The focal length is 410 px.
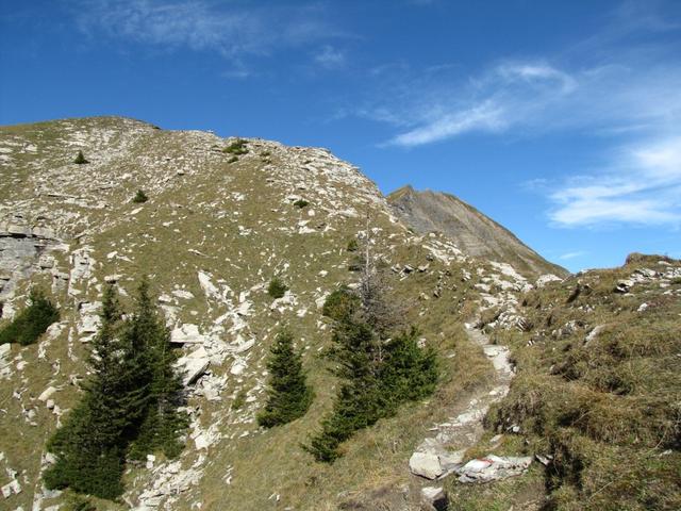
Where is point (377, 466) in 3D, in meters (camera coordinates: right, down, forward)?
(1.26, 7.27, 14.20)

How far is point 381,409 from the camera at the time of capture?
17438 mm

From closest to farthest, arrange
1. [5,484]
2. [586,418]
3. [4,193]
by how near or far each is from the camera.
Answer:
[586,418] < [5,484] < [4,193]

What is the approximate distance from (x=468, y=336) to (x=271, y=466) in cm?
1146

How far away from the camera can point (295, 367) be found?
72.7 ft

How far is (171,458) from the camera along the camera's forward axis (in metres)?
22.9

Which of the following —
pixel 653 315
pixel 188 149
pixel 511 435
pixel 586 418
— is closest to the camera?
pixel 586 418

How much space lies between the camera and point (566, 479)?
8.91 m

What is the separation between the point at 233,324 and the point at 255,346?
10.2 feet

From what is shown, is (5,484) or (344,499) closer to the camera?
(344,499)

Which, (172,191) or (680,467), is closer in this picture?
(680,467)

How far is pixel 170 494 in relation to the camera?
822 inches

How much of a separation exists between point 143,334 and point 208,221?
56.6 ft

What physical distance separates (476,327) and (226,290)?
20.0 meters

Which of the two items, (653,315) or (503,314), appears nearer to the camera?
(653,315)

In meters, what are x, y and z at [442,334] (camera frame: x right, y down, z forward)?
(5.60, 4.37, 22.73)

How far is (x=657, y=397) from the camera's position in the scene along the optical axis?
9.54 m

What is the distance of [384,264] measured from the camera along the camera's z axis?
33.4 metres

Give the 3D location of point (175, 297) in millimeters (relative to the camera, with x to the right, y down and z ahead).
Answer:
(-12922, 3282, 32219)

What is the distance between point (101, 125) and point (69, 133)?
567cm

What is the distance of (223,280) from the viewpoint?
34.7 m

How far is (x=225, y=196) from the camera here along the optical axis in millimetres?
45562

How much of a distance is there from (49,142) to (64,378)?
154 ft
